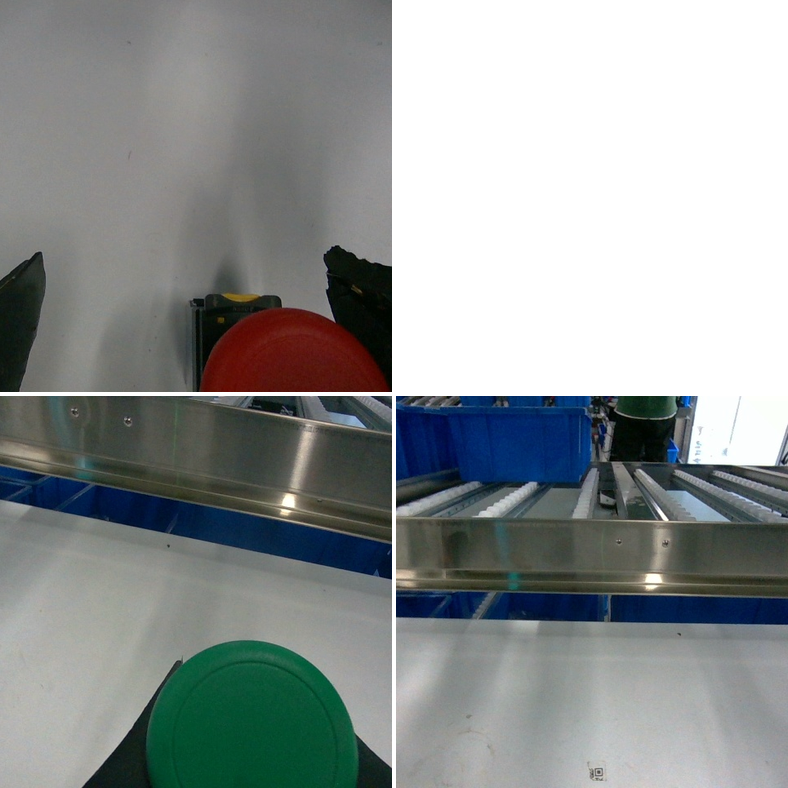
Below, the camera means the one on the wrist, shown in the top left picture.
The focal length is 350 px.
The red button @ <294, 354>: left or right of the hand? right
